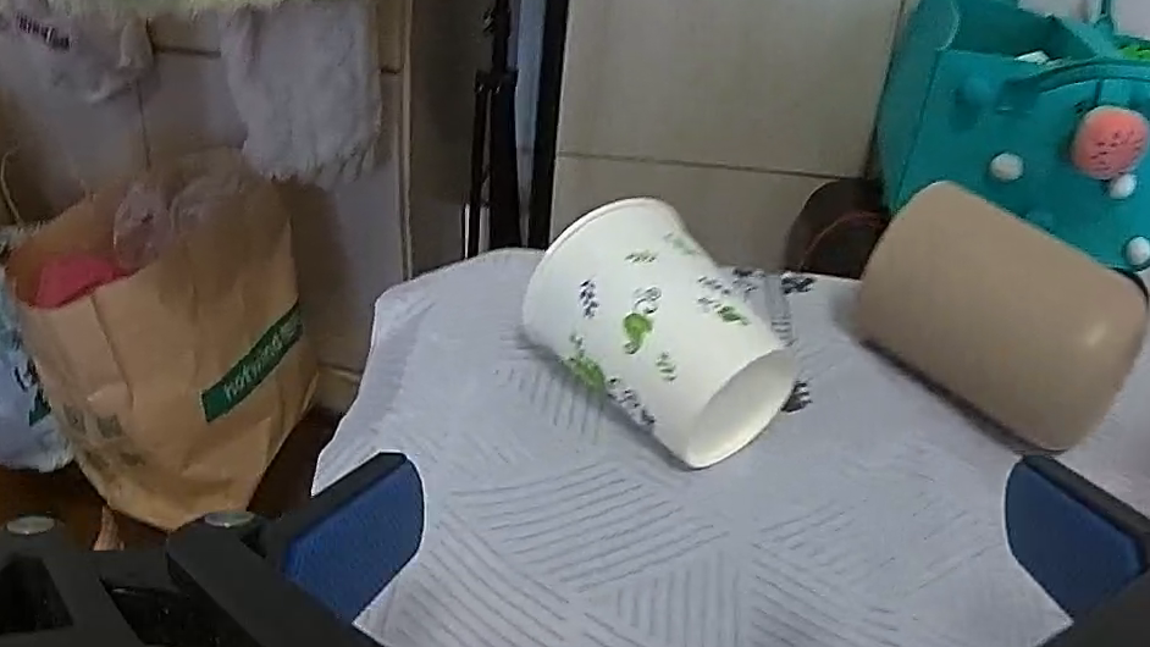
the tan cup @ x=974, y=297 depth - 0.337 meters
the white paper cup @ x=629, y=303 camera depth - 0.301 meters
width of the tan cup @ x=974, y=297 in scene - 0.073 meters
